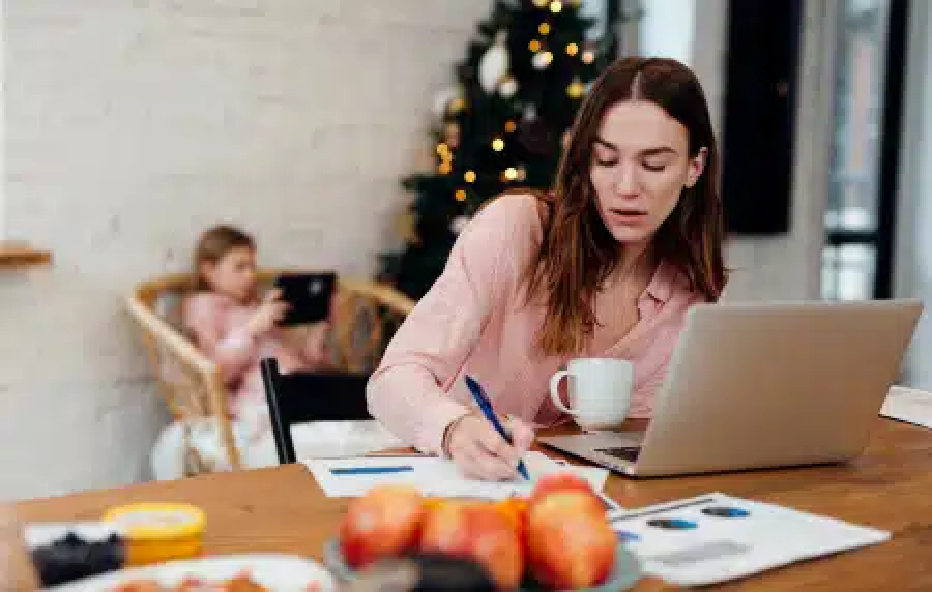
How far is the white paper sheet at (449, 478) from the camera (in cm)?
119.3
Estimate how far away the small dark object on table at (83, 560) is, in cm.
78.2
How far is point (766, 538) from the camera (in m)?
0.998
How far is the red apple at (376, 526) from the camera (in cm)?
77.7
